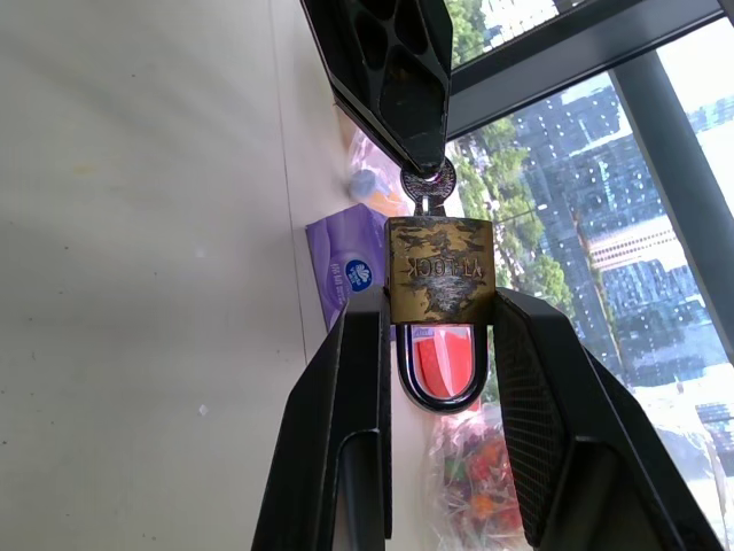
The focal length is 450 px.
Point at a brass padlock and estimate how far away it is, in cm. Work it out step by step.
Position in the image: (439, 255)
Edge pixels: (440, 217), (440, 323)
Size in the image = 323 − 217 = 106 px
Actual size ≈ 2.3 cm
Distance from the camera = focal length × actual size / size in the image = 450 × 2.3 / 106 = 9.8 cm
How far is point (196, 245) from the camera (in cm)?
24.0
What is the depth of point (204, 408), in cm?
21.4
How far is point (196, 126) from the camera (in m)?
0.27
